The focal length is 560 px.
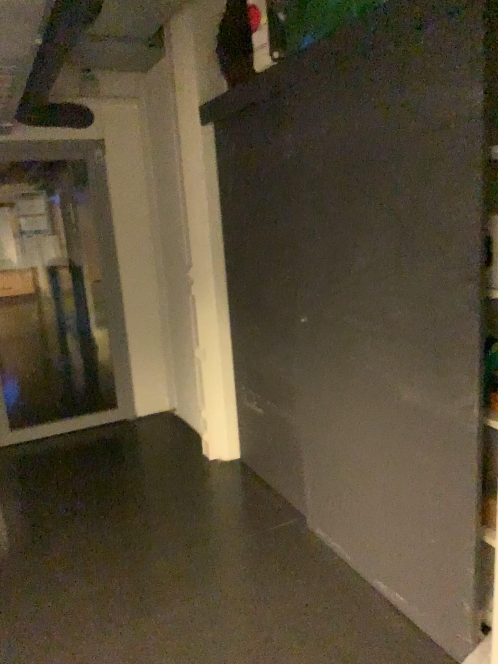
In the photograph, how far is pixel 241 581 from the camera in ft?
7.67

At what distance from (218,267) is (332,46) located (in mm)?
1488

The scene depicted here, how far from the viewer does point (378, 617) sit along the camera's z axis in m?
2.08

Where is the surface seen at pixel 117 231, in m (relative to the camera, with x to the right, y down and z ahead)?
(-0.97, -0.69, 4.11)

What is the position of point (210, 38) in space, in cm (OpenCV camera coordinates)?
(-20, -153, 298)

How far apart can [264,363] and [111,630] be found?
143cm

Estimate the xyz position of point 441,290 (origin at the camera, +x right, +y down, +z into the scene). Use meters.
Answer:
(0.58, -0.10, 1.67)

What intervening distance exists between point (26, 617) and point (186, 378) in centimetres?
204

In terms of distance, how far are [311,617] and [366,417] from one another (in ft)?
2.57

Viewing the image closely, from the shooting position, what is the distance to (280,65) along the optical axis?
226cm

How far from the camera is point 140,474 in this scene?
3.37 meters

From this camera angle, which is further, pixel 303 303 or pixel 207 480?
pixel 207 480

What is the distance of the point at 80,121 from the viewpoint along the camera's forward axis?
374 centimetres

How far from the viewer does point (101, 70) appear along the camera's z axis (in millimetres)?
3617

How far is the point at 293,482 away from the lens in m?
2.87

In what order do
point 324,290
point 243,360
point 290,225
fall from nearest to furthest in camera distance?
point 324,290 → point 290,225 → point 243,360

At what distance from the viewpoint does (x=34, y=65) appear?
2.24 m

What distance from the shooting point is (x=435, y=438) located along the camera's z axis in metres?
1.79

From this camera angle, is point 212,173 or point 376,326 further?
point 212,173

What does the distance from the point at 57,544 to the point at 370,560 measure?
1490mm

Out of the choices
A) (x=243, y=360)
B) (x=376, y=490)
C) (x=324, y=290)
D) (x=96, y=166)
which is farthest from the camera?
(x=96, y=166)

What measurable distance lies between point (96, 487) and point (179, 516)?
0.64m

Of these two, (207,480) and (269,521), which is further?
(207,480)
